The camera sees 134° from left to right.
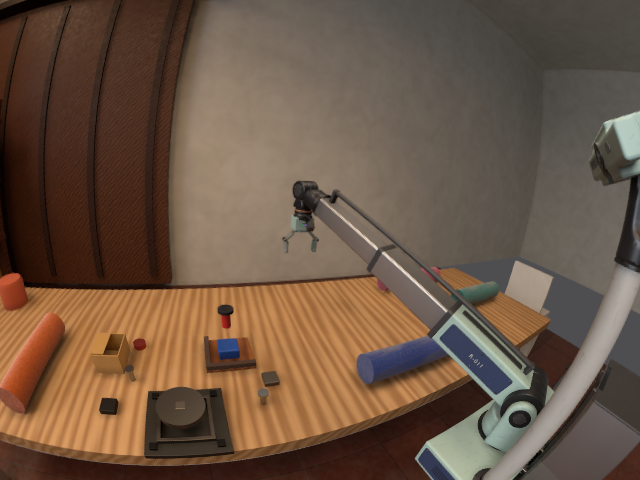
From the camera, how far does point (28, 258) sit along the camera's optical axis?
1.886m

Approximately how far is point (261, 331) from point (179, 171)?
7.168 feet

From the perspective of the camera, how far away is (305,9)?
2.461m

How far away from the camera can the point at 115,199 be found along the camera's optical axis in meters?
2.246

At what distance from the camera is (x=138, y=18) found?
1.709 metres

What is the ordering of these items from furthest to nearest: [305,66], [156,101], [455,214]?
[455,214]
[305,66]
[156,101]

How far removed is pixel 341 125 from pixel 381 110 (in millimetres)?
640

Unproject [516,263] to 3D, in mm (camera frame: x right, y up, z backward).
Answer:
(1885, -225, -2152)

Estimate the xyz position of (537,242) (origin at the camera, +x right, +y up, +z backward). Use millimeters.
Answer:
(5544, -64, -5445)

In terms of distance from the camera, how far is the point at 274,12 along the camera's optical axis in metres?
2.357

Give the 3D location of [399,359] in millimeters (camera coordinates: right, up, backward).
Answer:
(296, -444, -923)

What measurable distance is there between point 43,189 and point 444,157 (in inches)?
212.26

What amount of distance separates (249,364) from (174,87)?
2.617 m

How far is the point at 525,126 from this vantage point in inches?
183.48

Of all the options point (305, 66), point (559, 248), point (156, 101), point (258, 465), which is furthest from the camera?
point (559, 248)

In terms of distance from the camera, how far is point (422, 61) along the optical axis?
3245 millimetres

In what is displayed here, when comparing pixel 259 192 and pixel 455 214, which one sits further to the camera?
pixel 455 214

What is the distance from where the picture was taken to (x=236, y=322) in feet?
3.975

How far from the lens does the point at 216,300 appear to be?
1.372 meters

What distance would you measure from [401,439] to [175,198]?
117.05 inches

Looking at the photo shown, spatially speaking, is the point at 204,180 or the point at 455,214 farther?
the point at 455,214

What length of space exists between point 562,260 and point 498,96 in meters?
4.117

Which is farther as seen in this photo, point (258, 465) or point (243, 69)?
point (243, 69)
